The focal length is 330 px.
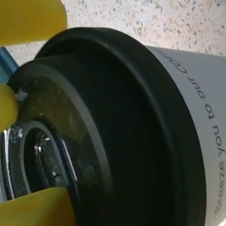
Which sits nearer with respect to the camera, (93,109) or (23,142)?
(93,109)

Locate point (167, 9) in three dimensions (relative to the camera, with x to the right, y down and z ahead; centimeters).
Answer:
(3.7, -7.1, 21.9)

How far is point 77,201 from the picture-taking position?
0.09 metres

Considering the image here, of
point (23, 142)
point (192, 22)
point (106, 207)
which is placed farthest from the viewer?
point (192, 22)

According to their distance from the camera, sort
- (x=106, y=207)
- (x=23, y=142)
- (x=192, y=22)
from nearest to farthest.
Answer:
(x=106, y=207)
(x=23, y=142)
(x=192, y=22)

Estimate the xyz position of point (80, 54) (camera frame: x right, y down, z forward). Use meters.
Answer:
(-0.009, -0.017, 0.101)

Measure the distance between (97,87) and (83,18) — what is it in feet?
0.75

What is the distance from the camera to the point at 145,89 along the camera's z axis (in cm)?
8.7

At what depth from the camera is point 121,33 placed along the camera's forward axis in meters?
0.10

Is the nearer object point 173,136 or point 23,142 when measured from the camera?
point 173,136

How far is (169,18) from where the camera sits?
0.22 metres

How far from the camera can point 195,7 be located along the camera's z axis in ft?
0.66

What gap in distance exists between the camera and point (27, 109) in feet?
0.36

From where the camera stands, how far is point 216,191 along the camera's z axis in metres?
0.09

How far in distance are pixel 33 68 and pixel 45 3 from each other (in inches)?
2.03

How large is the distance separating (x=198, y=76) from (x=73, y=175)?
0.05 m

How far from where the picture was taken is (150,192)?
84 millimetres

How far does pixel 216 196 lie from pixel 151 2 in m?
0.17

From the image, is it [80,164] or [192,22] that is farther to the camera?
[192,22]

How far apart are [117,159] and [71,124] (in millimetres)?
18

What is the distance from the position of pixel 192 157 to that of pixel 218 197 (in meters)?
0.02

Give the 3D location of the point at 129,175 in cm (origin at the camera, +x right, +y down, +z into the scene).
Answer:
(0.4, 1.5, 8.0)

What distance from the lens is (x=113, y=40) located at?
3.78 inches
